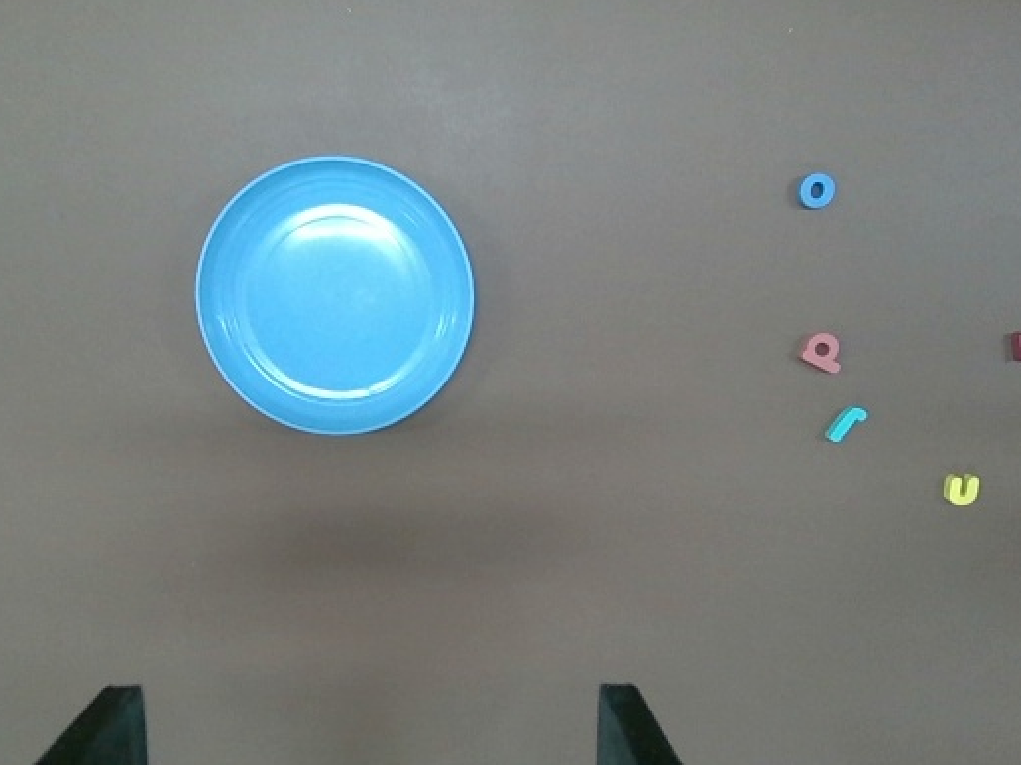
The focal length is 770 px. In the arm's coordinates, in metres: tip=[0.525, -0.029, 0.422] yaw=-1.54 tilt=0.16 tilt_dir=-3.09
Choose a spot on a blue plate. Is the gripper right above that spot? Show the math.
Blue plate: at (334, 278)
Where the gripper would land: (405, 358)
Gap right in the image ~ -0.050 m
Gap up in the image ~ 0.060 m
Image right, in the arm's axes = (cos(yaw), sin(yaw)) = (cos(-1.54), sin(-1.54)) = (0.031, -1.000)
Image up, in the arm's axes = (-sin(yaw), cos(yaw)) = (1.000, 0.031)
Move = gap right * image right + gap up * image up = -0.050 * (0.031, -1.000) + 0.060 * (1.000, 0.031) = (0.058, 0.052) m
Target = tip + move = (0.525, -0.029) + (0.058, 0.052) = (0.583, 0.023) m
Distance to move = sqrt(0.058**2 + 0.052**2) = 0.078 m
Lined up (within 0.02 m)? 0.078 >= 0.02, so no
